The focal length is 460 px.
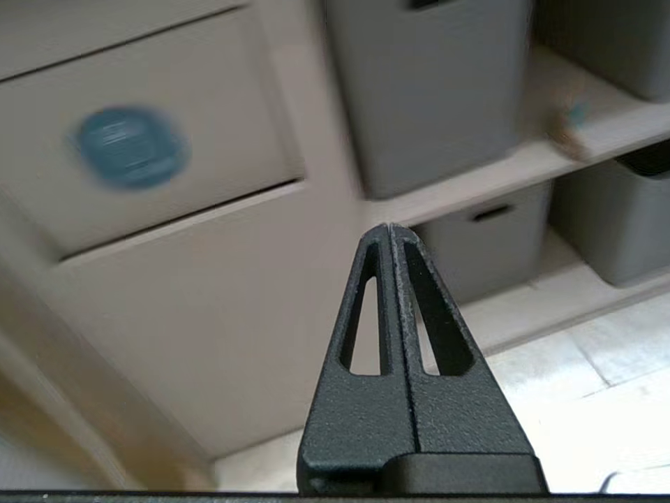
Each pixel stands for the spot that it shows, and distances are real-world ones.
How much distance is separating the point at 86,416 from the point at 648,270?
1062 millimetres

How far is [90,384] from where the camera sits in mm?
648

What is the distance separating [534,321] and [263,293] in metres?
0.60

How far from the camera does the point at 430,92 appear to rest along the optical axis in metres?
0.57

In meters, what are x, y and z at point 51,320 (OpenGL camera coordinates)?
(-0.367, -0.089, -0.593)

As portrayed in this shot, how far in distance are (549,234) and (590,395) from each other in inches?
15.50

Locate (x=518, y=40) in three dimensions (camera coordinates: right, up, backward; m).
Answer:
(0.227, 0.261, -0.550)

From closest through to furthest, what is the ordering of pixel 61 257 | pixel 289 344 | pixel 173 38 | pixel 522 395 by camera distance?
pixel 173 38
pixel 61 257
pixel 289 344
pixel 522 395

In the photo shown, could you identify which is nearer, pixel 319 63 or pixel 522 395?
pixel 319 63

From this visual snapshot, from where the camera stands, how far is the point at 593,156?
0.66 meters

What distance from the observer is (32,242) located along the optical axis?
0.52m

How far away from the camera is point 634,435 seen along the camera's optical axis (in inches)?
30.92

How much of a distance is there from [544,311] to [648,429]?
277 millimetres

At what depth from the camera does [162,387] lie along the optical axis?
2.490 ft

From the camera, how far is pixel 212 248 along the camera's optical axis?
58.5cm

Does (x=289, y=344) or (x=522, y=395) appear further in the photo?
(x=522, y=395)

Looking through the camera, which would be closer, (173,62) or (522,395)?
(173,62)

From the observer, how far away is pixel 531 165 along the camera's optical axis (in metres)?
0.67

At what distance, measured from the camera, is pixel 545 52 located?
87.9 cm

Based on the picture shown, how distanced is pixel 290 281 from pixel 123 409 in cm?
33.7

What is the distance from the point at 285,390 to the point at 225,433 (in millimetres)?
175

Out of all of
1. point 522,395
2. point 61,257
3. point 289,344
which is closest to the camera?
point 61,257

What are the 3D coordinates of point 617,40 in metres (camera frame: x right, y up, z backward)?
(0.458, 0.343, -0.714)
